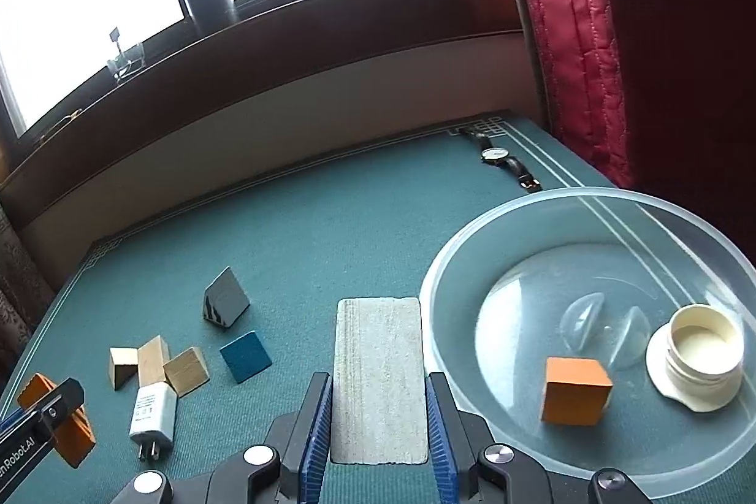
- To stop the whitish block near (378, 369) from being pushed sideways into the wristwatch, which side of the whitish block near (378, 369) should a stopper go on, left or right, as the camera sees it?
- right
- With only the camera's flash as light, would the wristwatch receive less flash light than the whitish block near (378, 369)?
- yes
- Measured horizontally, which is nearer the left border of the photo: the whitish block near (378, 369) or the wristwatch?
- the whitish block
